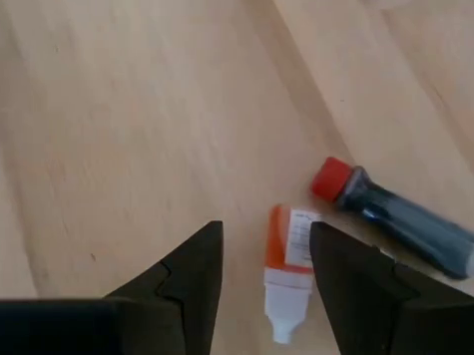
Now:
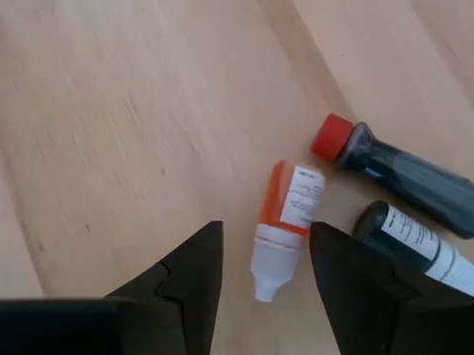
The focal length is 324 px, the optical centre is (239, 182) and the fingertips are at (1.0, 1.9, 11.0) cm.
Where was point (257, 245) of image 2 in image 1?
[267, 289]
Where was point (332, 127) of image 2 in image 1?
[331, 169]
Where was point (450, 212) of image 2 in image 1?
[439, 255]
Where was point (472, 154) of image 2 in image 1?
[461, 198]
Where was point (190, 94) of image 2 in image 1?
[197, 131]
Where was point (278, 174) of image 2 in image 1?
[276, 218]
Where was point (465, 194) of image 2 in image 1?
[454, 238]
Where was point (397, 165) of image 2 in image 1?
[391, 207]
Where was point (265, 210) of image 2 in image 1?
[269, 254]
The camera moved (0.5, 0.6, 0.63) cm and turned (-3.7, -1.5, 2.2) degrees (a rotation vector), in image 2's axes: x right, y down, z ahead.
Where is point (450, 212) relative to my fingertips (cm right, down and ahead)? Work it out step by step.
In image 1: (439, 255)
Lens distortion: small
Without the rotation = (439, 255) rotated by (3.7, 1.5, -2.2) degrees = (451, 226)
Parallax in y = 226 - 212 = 14 px
Pixels from centre = 226 - 182 = 44 px
Depth = (focal length * move down - pixels from centre * move ahead) / parallax = (324 * 0.6 - 44 * 0.63) / 14 = (194.4 - 27.72) / 14 = 166.68 / 14 = 11.9 cm
Right of the camera ~ 7.9 cm
Down from the camera ~ 1.1 cm
From the fingertips = (right, down, depth) - fingertips = (7.9, 1.1, 11.9) - (1.0, 1.9, 11.0) = (6.9, -0.8, 0.9) cm
Would closing now pinch that exact spot? no
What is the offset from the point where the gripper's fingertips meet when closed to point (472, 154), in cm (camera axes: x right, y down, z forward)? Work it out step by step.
In image 1: (461, 198)
Lens distortion: small, but the parallax is too slight for a reliable depth
Estimated depth ~ 12.7 cm
Right of the camera ~ 9.3 cm
Down from the camera ~ -1.1 cm
From the fingertips = (right, down, depth) - fingertips = (9.3, -1.1, 12.7) - (1.0, 1.9, 11.0) = (8.3, -3.0, 1.7) cm
Would closing now pinch that exact spot? no
